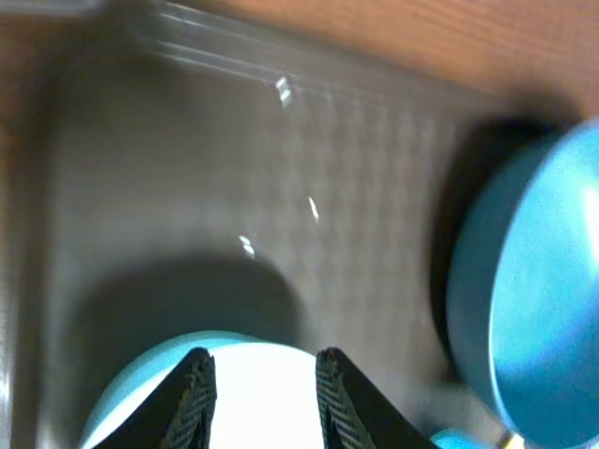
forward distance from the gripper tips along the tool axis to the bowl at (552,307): 17.4 centimetres
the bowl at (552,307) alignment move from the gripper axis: right: 21.8 centimetres, then down: 11.6 centimetres
